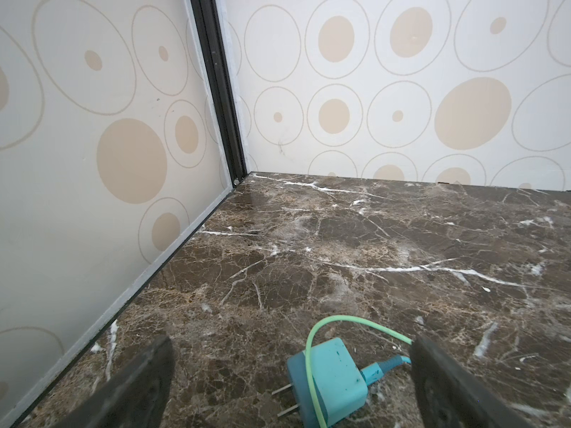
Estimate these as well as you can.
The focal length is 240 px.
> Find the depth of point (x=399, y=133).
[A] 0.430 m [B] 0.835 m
[A] 0.430 m
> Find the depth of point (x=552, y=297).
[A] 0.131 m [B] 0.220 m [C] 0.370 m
[B] 0.220 m
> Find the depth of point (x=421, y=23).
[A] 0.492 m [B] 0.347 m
[B] 0.347 m
